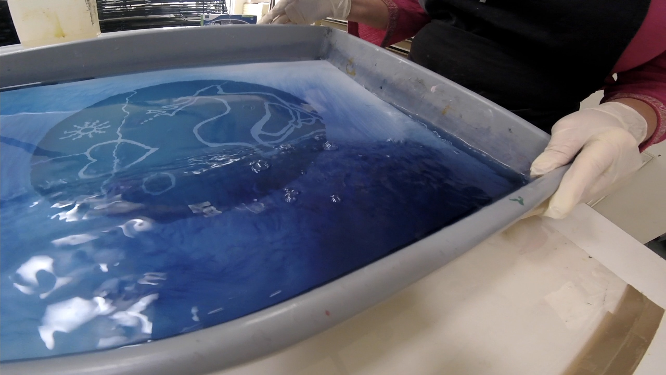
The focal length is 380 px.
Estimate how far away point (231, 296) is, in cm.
25.4
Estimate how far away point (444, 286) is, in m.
0.337
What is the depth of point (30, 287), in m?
0.246
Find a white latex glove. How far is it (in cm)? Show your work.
Location: (595, 155)
Edges: (543, 215), (634, 109)
Size in pixels = √((634 - 543)² + (215 - 109)²) = 140 px
True size ≈ 15.0 cm
Distance = focal length × true size / size in pixels = 380 × 15.0 / 140 = 40.7 cm
